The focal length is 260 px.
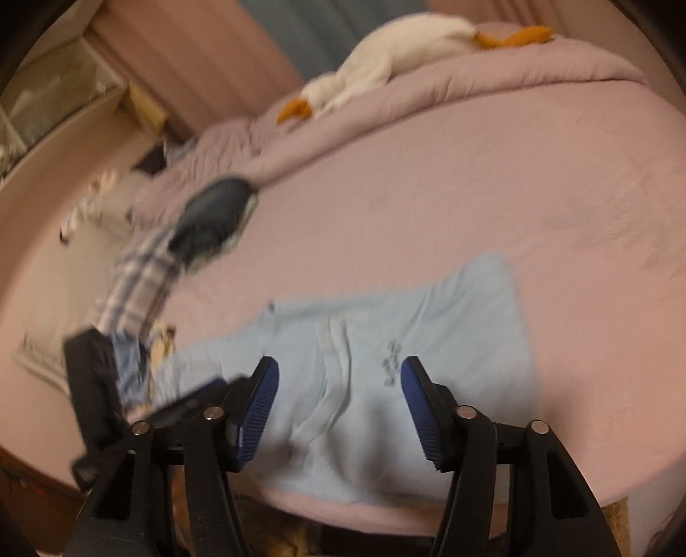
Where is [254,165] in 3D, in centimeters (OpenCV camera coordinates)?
(-25.1, -36.5, 65.8)

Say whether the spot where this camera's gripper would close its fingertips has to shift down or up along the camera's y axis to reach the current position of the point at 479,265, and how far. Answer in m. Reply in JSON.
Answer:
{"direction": "up", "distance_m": 0.063}

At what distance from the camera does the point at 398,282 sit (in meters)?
0.263

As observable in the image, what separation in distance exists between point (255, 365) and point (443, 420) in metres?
0.269

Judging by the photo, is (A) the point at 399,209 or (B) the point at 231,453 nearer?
(B) the point at 231,453

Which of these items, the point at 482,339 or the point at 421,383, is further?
the point at 482,339

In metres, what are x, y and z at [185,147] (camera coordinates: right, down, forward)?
(-0.870, -0.813, 1.111)

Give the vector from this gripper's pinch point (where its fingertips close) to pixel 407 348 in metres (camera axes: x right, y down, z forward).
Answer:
(0.054, 0.009, 0.088)

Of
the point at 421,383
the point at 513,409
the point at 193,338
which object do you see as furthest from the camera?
the point at 193,338

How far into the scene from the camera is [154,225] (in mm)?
810

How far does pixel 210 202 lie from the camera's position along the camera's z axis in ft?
1.906

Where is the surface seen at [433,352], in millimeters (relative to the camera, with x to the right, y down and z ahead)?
(74, 47, 202)

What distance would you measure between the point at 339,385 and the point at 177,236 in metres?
0.598

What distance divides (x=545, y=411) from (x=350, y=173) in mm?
474

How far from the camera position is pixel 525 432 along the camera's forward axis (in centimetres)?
6.3

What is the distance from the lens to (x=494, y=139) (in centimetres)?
30.1

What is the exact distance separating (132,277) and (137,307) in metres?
0.099

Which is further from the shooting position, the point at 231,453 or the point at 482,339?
the point at 482,339

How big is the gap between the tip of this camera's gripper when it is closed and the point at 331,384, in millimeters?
111

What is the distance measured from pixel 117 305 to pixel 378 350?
2.449 ft

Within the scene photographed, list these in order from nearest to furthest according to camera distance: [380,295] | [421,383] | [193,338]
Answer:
1. [421,383]
2. [380,295]
3. [193,338]

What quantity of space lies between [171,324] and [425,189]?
2.084ft

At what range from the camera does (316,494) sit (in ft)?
0.573

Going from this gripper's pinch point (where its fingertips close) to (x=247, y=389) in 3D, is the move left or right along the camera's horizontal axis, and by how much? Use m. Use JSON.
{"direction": "left", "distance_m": 0.037}

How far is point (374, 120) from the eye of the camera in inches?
20.01

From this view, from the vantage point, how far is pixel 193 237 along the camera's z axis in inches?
22.35

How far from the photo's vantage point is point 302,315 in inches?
11.83
